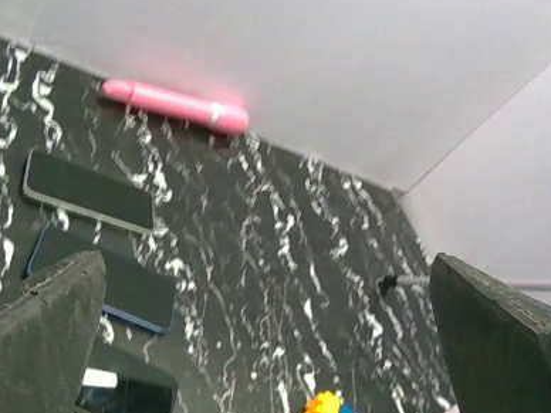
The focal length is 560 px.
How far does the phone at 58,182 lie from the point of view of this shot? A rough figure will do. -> Roughly 23 inches from the viewpoint.
